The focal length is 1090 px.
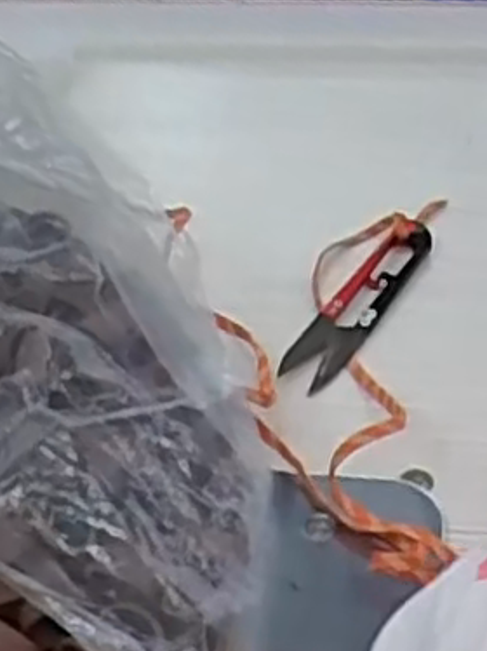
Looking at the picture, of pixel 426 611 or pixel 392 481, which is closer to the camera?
pixel 426 611

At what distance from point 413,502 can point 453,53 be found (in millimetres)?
336

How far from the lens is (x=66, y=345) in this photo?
0.337m

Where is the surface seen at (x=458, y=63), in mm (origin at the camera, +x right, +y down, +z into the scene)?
(120, -146, 599)

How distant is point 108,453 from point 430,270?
188 mm

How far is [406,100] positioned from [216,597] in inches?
14.30

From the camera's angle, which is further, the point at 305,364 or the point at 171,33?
the point at 171,33

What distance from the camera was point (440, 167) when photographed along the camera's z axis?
1.731 ft

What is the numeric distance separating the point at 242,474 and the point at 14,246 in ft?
0.331

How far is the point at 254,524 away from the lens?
33.6cm

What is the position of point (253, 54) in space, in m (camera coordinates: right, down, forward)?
(0.006, -0.155, 0.624)

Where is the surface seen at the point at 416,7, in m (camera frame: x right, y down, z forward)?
(0.099, -0.182, 0.617)

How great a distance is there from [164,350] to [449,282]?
0.136 metres

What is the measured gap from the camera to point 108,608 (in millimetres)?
295

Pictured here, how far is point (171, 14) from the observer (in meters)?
0.631

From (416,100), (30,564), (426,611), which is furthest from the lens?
(416,100)

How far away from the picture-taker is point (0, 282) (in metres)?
0.334

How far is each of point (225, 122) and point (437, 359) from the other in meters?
0.210

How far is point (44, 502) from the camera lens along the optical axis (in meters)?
0.303

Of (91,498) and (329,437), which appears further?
(329,437)

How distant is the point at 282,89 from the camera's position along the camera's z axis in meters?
0.597

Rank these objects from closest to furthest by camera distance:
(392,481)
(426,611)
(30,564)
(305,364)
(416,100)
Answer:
(426,611) < (30,564) < (392,481) < (305,364) < (416,100)

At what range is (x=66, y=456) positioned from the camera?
0.311 m
